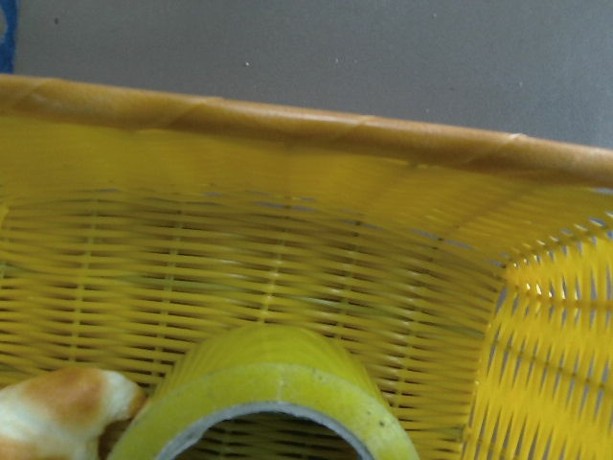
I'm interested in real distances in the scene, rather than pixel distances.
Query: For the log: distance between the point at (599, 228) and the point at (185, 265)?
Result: I get 15.6 cm.
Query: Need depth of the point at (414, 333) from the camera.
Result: Around 18.8 cm.
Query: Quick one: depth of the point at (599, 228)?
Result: I'd estimate 15.0 cm.
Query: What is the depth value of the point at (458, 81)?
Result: That's 19.2 cm.
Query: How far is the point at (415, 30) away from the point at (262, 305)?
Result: About 13.4 cm.
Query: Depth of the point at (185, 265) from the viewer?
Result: The depth is 18.6 cm.
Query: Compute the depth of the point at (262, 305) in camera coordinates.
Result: 18.6 cm, roughly.
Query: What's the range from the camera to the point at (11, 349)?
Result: Close to 18.4 cm.
